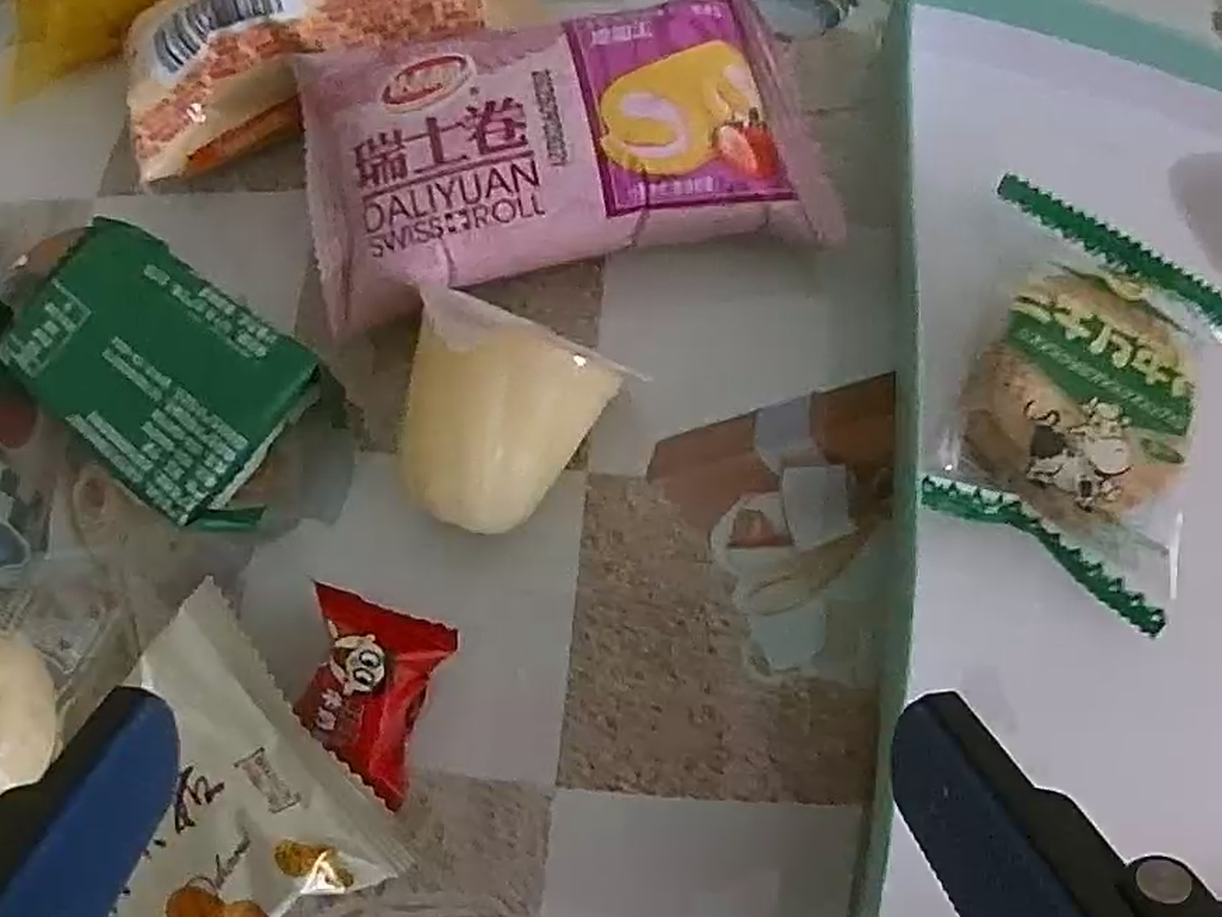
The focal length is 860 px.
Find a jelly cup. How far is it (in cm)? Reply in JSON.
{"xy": [496, 421], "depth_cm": 14.2}
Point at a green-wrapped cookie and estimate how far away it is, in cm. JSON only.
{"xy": [1072, 410], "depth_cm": 14.1}
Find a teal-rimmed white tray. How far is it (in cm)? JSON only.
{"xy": [915, 436], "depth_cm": 13.7}
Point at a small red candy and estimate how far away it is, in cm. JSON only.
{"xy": [370, 690], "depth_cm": 14.7}
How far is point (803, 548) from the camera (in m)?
0.163
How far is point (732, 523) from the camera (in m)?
0.165
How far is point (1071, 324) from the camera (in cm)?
14.5
